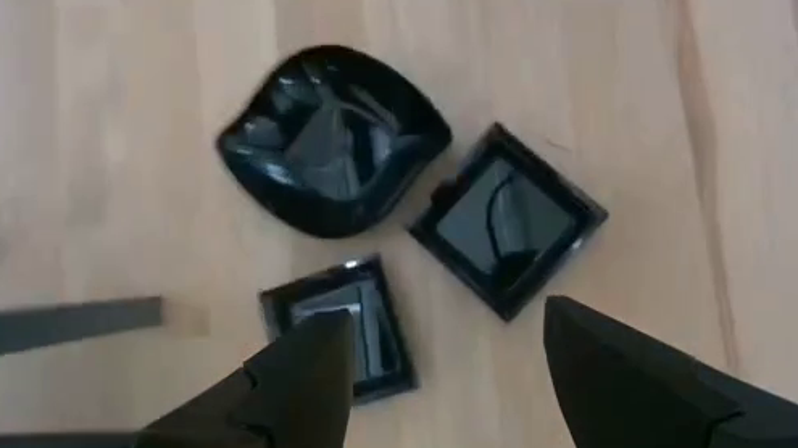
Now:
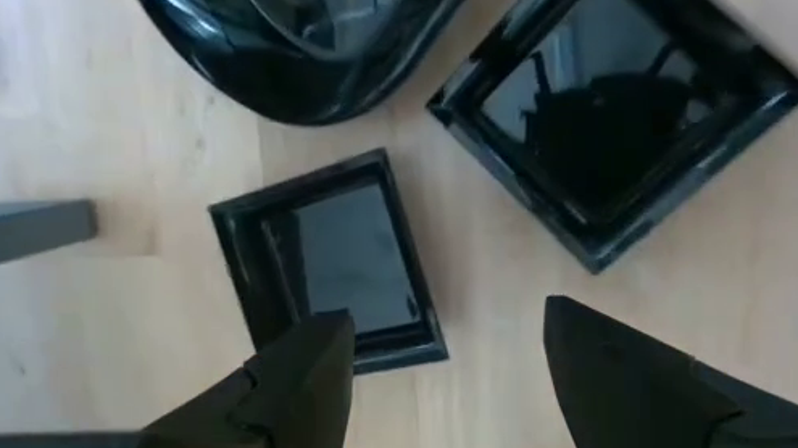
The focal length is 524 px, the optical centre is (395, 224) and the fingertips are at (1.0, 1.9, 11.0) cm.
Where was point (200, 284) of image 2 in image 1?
[240, 355]
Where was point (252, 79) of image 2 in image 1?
[295, 209]
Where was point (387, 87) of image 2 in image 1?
[379, 217]
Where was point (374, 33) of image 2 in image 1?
[372, 186]
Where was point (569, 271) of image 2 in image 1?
[492, 323]
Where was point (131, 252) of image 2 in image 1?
[187, 335]
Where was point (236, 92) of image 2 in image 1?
[284, 220]
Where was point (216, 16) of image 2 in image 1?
[274, 173]
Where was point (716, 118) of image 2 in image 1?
[567, 233]
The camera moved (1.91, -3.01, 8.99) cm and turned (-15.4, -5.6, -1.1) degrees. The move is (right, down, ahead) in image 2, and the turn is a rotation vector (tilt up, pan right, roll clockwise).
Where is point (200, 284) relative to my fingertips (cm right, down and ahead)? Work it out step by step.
Match in image 1: (240, 355)
Lens distortion: small
Corrected for the turn = (240, 355) rotated by (15.4, 5.6, 1.1) degrees = (297, 208)
Shift in x = 297 - 200 = 97 px
Pixels from centre = 297 - 395 = -98 px
Depth = (focal length * move right - pixels from centre * move ahead) / shift = (524 * 1.91 - (-98) * 8.99) / 97 = (1000.84 - (-881.02)) / 97 = 1881.86 / 97 = 19.4 cm
Right of the camera = (x - centre x) * depth / focal length = (200 - 395) * 19.4 / 524 = -7.2 cm
Down from the camera = (y - centre y) * depth / focal length = (284 - 224) * 19.4 / 524 = 2.2 cm
From the fingertips = (right, down, depth) - fingertips = (-7.2, 2.2, 19.4) - (1.0, 1.9, 11.0) = (-8.2, 0.3, 8.4) cm
Between the fingers? no
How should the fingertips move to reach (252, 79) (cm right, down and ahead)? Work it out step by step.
Match in image 1: (295, 209)
Lens distortion: small
Corrected for the turn = (295, 209) rotated by (15.4, 5.6, 1.1) degrees = (346, 63)
Shift in x = 346 - 252 = 94 px
Pixels from centre = 346 - 395 = -49 px
Depth = (focal length * move right - pixels from centre * move ahead) / shift = (524 * 1.91 - (-49) * 8.99) / 94 = (1000.84 - (-440.51)) / 94 = 1441.35 / 94 = 15.3 cm
Right of the camera = (x - centre x) * depth / focal length = (252 - 395) * 15.3 / 524 = -4.2 cm
Down from the camera = (y - centre y) * depth / focal length = (79 - 224) * 15.3 / 524 = -4.2 cm
From the fingertips = (right, down, depth) - fingertips = (-4.2, -4.2, 15.3) - (1.0, 1.9, 11.0) = (-5.2, -6.1, 4.3) cm
Between the fingers? no
